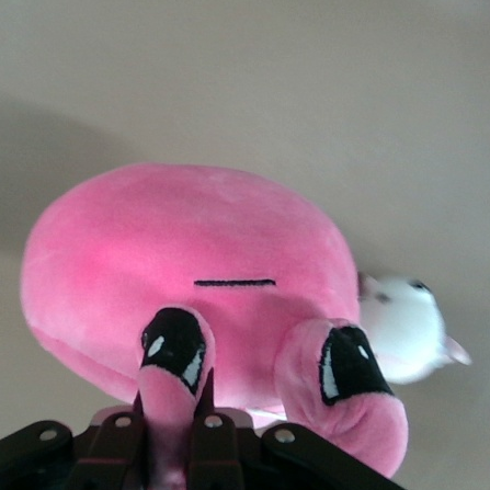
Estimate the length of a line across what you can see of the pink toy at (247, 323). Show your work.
Actual span ≈ 14.6 cm
Edge pixels: (86, 379), (357, 286)
Span in pixels = sqrt((357 - 86)^2 + (379 - 286)^2) = 287 px
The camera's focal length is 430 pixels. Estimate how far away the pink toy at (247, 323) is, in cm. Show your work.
Depth = focal length * actual span / span in pixels = 430 * 14.6 / 287 = 21.9 cm
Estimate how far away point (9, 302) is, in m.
0.50
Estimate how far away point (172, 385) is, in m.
0.13
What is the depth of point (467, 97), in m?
0.53
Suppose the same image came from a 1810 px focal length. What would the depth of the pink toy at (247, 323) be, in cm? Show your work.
Depth = focal length * actual span / span in pixels = 1810 * 14.6 / 287 = 92.1 cm
